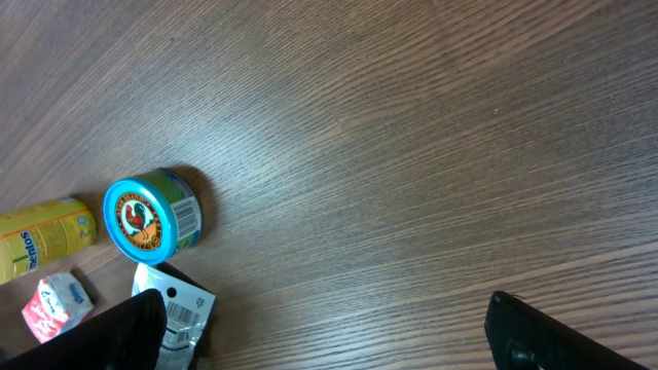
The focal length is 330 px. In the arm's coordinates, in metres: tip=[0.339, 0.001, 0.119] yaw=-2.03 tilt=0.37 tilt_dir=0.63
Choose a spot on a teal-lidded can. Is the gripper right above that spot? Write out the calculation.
Teal-lidded can: at (151, 210)
Spot straight below the gripper: (393, 190)
Offset right in the image ~ -0.174 m
Offset up in the image ~ -0.025 m
Image right, in the arm's axes = (cos(yaw), sin(yaw)) = (cos(-2.03), sin(-2.03)) = (-0.443, -0.896)
Image up, in the arm's axes = (-sin(yaw), cos(yaw)) = (0.896, -0.443)
Move = offset right * image right + offset up * image up = -0.174 * (-0.443, -0.896) + (-0.025) * (0.896, -0.443) = (0.055, 0.167) m
New position = tip + move = (0.339, 0.001) + (0.055, 0.167) = (0.394, 0.168) m
Distance to move = sqrt(0.055**2 + 0.167**2) = 0.176 m
Lined up (within 0.02 m)? 0.176 >= 0.02, so no
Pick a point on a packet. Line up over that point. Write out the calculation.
Packet: at (58, 307)
Spot straight below the gripper: (393, 190)
Offset right in the image ~ -0.328 m
Offset up in the image ~ -0.152 m
Image right, in the arm's axes = (cos(yaw), sin(yaw)) = (cos(-2.03), sin(-2.03)) = (-0.443, -0.896)
Image up, in the arm's axes = (-sin(yaw), cos(yaw)) = (0.896, -0.443)
Move = offset right * image right + offset up * image up = -0.328 * (-0.443, -0.896) + (-0.152) * (0.896, -0.443) = (0.009, 0.361) m
New position = tip + move = (0.339, 0.001) + (0.009, 0.361) = (0.348, 0.362) m
Distance to move = sqrt(0.009**2 + 0.361**2) = 0.361 m
Lined up before moving (within 0.02 m)? 0.361 >= 0.02, so no
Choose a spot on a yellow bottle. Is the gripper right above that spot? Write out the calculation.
Yellow bottle: at (48, 229)
Spot straight below the gripper: (393, 190)
Offset right in the image ~ -0.289 m
Offset up in the image ~ -0.056 m
Image right, in the arm's axes = (cos(yaw), sin(yaw)) = (cos(-2.03), sin(-2.03)) = (-0.443, -0.896)
Image up, in the arm's axes = (-sin(yaw), cos(yaw)) = (0.896, -0.443)
Move = offset right * image right + offset up * image up = -0.289 * (-0.443, -0.896) + (-0.056) * (0.896, -0.443) = (0.078, 0.284) m
New position = tip + move = (0.339, 0.001) + (0.078, 0.284) = (0.417, 0.285) m
Distance to move = sqrt(0.078**2 + 0.284**2) = 0.295 m
Lined up (within 0.02 m)? 0.295 >= 0.02, so no
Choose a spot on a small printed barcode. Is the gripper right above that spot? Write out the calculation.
Small printed barcode: at (186, 211)
Spot straight below the gripper: (393, 190)
Offset right in the image ~ -0.155 m
Offset up in the image ~ -0.029 m
Image right, in the arm's axes = (cos(yaw), sin(yaw)) = (cos(-2.03), sin(-2.03)) = (-0.443, -0.896)
Image up, in the arm's axes = (-sin(yaw), cos(yaw)) = (0.896, -0.443)
Move = offset right * image right + offset up * image up = -0.155 * (-0.443, -0.896) + (-0.029) * (0.896, -0.443) = (0.043, 0.152) m
New position = tip + move = (0.339, 0.001) + (0.043, 0.152) = (0.382, 0.153) m
Distance to move = sqrt(0.043**2 + 0.152**2) = 0.158 m
Lined up (within 0.02 m)? 0.158 >= 0.02, so no
